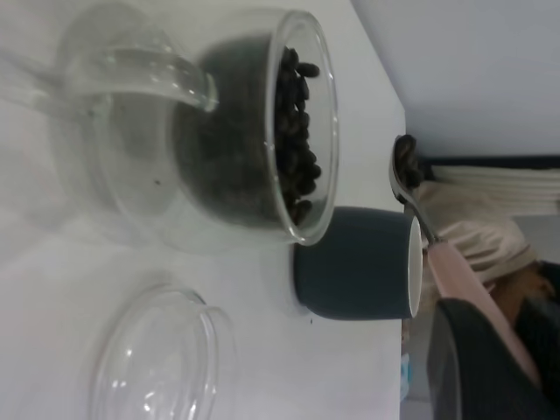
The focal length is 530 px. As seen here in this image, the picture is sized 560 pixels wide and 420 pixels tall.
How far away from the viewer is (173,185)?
25.9cm

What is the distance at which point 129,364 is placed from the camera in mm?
232

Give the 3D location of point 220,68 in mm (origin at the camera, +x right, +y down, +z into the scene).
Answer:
(-22, -49, 179)

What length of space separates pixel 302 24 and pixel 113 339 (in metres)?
0.147

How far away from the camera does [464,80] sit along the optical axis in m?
0.837

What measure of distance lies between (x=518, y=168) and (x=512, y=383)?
4.546ft

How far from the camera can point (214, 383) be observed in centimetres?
30.3

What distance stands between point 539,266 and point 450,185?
279mm

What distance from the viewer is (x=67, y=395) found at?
200mm

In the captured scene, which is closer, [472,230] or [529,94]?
[529,94]

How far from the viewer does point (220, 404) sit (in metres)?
0.310

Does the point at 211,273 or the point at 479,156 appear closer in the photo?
the point at 211,273

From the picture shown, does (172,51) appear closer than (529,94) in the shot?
Yes

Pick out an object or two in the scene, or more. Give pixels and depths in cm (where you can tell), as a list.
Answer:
- pink spoon (455, 272)
- grey cup (350, 272): 39.3 cm

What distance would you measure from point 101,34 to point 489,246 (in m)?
1.105

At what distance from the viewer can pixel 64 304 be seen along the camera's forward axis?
7.80 inches

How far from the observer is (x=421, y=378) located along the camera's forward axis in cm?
161.5

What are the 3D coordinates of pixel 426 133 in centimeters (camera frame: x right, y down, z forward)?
(29.6, -17.5, 113.4)
